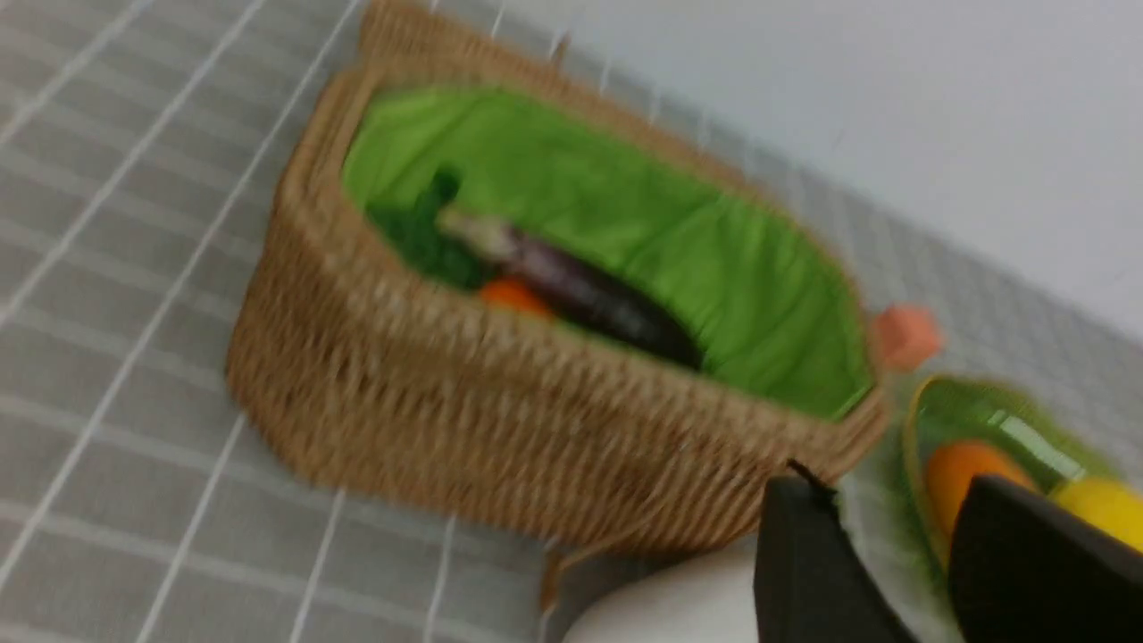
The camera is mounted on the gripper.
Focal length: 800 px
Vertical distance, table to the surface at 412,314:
123 millimetres
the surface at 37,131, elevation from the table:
0 millimetres
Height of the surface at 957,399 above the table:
30 millimetres
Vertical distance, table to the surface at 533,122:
117 millimetres
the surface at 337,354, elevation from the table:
88 millimetres
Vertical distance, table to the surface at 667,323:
65 millimetres
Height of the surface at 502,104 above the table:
120 millimetres
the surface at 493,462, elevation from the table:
57 millimetres
